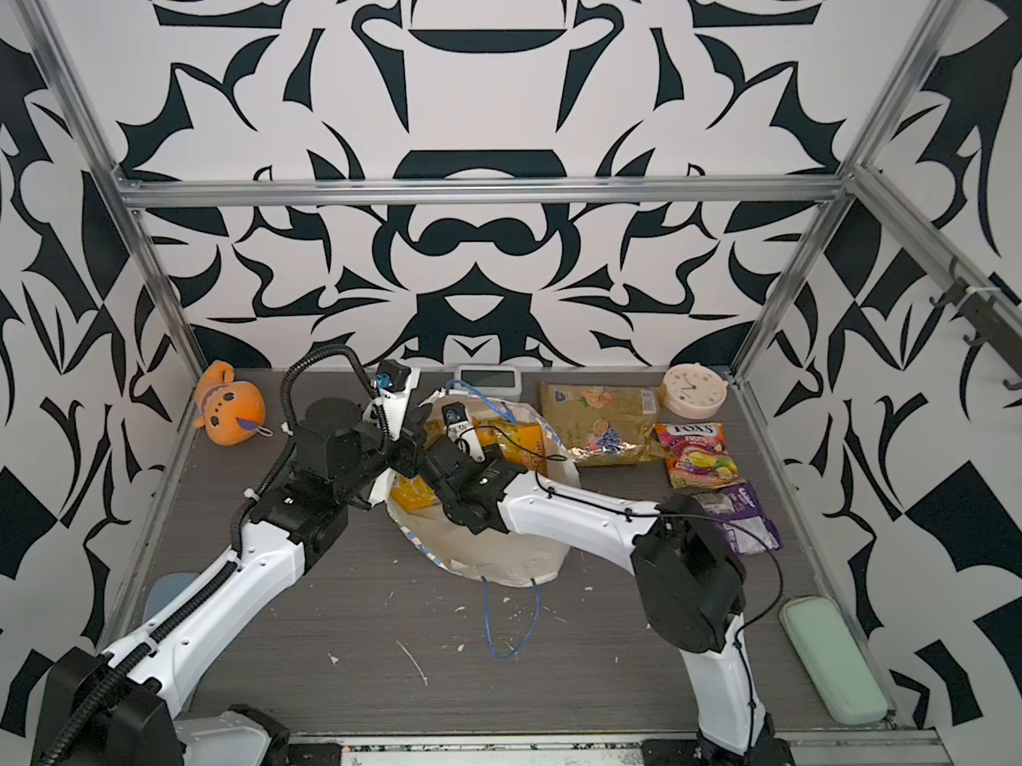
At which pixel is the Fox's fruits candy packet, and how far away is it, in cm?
(696, 456), 105.5 cm
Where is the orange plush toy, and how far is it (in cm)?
(240, 411), 105.0 cm
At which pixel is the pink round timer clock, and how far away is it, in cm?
(693, 391), 116.7 cm
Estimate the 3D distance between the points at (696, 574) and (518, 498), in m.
0.20
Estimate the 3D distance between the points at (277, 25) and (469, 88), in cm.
27.8
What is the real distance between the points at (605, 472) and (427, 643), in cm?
44.2
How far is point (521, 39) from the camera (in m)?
0.80
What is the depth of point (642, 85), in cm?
84.5
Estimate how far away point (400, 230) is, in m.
1.04
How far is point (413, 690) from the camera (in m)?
0.84
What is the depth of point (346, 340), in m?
1.23
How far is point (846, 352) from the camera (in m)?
0.96
